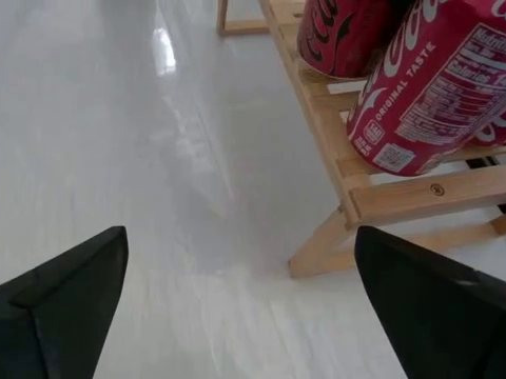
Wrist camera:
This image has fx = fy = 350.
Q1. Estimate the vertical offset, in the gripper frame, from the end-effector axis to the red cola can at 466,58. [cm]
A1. 5.7 cm up.

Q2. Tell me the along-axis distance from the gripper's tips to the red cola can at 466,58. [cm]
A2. 5.4 cm.

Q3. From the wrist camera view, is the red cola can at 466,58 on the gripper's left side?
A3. No.

